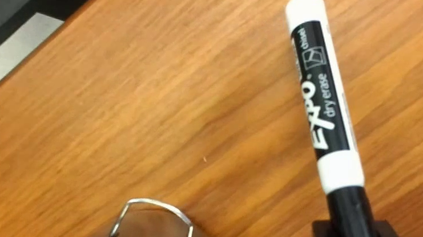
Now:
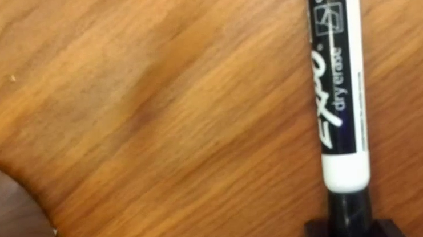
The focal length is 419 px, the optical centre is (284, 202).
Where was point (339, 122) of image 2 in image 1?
moved
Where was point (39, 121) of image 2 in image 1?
[219, 188]
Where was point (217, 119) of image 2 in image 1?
hidden
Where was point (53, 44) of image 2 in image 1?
[235, 138]
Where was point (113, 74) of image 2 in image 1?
[275, 158]
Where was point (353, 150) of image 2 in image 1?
moved
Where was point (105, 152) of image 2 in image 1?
[264, 209]
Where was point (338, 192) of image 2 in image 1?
moved
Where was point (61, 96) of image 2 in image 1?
[237, 172]
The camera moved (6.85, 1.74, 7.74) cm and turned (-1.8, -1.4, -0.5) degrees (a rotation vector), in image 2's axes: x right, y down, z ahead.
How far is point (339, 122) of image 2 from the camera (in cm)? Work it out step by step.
In image 1: it moved, so can't triangulate
Depth by eye ≈ 15.1 cm
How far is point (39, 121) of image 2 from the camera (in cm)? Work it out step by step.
In image 1: (219, 188)
Lens distortion: small
Without the rotation = (219, 188) rotated by (1.8, 1.4, 0.5) degrees = (230, 174)
Parallax in x = 230 - 39 = 191 px
Pixels from centre = 230 - 284 = -54 px
Depth = (focal length · move right - pixels from centre · move ahead) / parallax = (419 · 6.85 - (-54) · 7.74) / 191 = (2870.15 - (-417.96)) / 191 = 3288.11 / 191 = 17.2 cm
